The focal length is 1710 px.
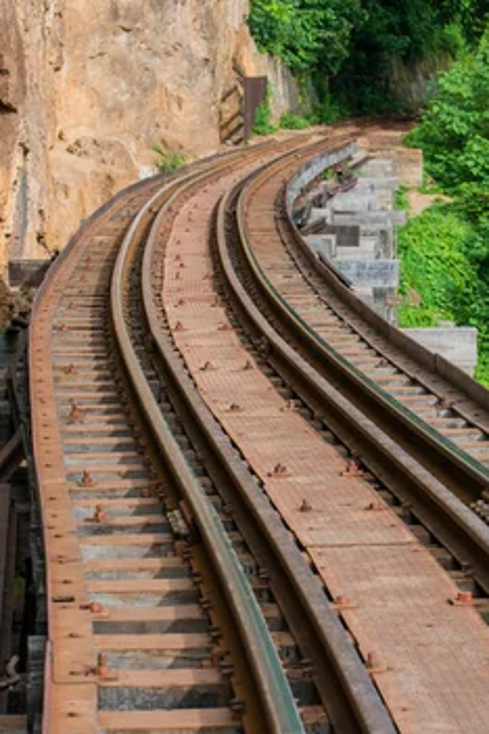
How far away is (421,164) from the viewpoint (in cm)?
2760

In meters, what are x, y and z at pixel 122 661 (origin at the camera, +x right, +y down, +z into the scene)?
(-0.46, 1.10, 6.39)

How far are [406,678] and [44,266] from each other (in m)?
12.7

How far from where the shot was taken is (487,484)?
27.1ft

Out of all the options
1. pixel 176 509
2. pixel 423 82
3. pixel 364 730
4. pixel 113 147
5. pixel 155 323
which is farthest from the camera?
pixel 423 82

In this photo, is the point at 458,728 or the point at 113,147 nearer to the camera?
the point at 458,728

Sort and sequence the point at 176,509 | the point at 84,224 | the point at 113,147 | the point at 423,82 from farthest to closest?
1. the point at 423,82
2. the point at 113,147
3. the point at 84,224
4. the point at 176,509

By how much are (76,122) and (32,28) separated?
5.98m

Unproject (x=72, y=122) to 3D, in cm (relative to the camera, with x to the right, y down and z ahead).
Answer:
(-297, -421, 2966)

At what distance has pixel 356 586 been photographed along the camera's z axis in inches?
283

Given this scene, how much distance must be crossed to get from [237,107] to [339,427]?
28989 mm

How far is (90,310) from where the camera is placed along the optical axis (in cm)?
1553

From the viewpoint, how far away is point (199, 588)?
7.19 m

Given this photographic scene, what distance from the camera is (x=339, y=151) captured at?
28.7 metres

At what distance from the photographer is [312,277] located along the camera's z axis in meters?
17.0

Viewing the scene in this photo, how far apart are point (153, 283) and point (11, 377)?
4.26m

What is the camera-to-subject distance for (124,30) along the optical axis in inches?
1254

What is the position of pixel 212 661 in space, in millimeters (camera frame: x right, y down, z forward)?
(-122, 1104, 6373)

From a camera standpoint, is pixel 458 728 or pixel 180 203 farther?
pixel 180 203

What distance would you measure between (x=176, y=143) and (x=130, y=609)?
27304 mm

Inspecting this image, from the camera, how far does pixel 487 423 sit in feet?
34.1

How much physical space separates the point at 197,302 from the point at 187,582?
872 cm
